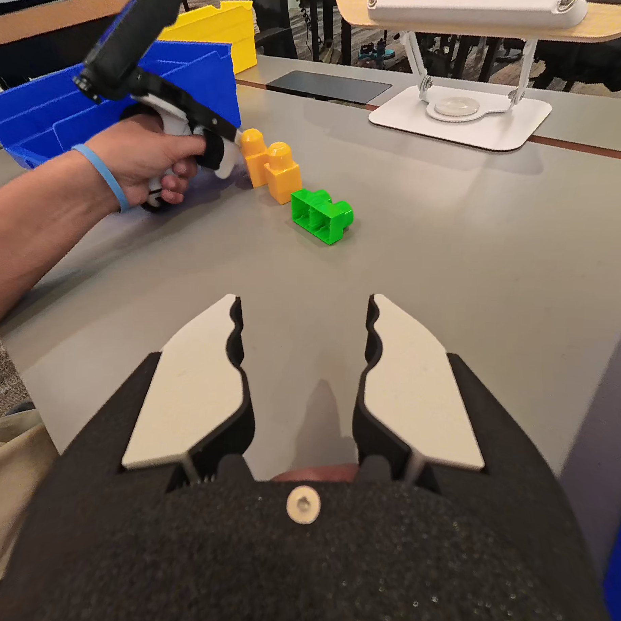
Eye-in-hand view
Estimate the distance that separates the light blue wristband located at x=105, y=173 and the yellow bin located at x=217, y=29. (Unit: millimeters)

552 millimeters

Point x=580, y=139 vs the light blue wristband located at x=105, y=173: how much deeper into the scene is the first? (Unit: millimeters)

92 millimeters

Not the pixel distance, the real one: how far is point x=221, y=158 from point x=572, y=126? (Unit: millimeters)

464 millimeters

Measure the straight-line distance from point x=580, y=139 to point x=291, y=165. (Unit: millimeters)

371 millimeters

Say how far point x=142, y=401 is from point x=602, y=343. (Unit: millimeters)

286 millimeters

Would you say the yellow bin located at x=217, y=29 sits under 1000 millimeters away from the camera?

Yes

